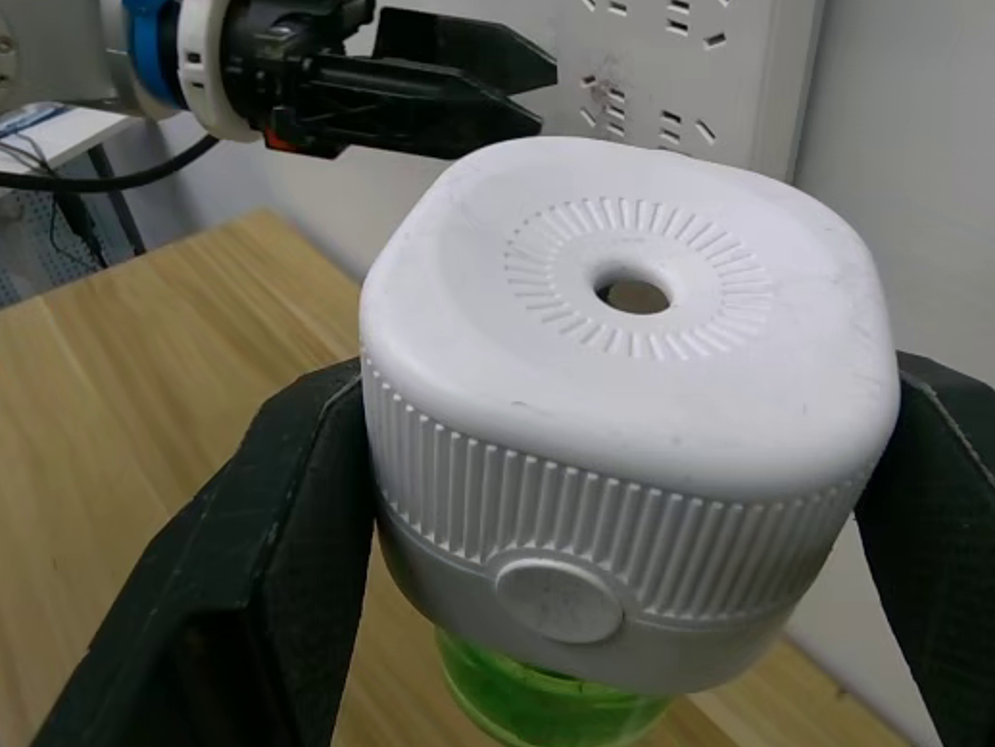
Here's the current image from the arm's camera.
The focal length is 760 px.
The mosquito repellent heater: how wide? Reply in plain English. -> A grasp on the mosquito repellent heater requires a jaw opening of about 54mm.
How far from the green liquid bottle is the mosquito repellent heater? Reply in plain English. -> A string stretched from the mosquito repellent heater to the green liquid bottle would measure 48mm.
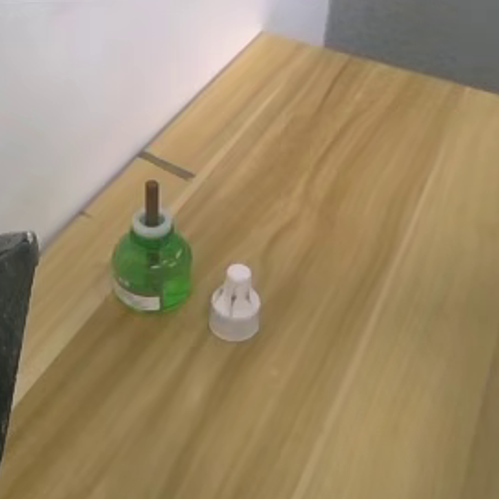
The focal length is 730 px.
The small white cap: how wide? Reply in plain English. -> A grasp on the small white cap requires a jaw opening of about 27mm.
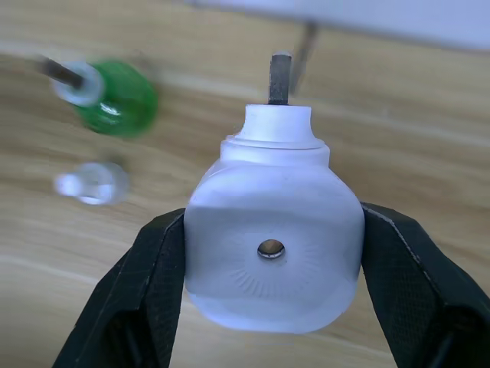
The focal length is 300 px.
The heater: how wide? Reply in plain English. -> A grasp on the heater requires a jaw opening of about 47mm.
